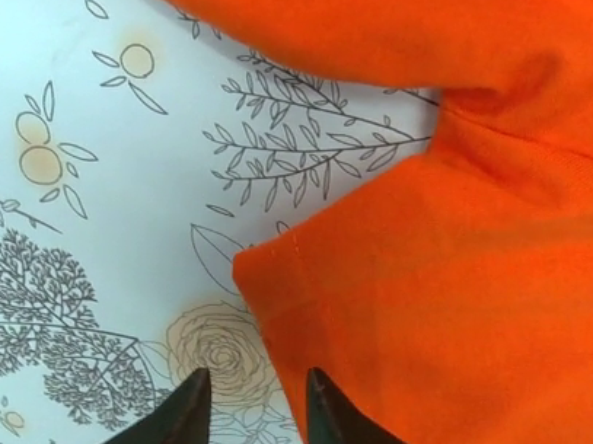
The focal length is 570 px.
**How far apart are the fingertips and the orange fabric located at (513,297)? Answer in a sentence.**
Right now, the orange fabric is 6.6 cm from the gripper tips.

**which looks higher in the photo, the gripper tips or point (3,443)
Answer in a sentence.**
In the photo, the gripper tips appear higher than point (3,443).

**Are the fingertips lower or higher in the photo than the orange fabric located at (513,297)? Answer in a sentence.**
In the photo, the fingertips appear lower than the orange fabric located at (513,297).

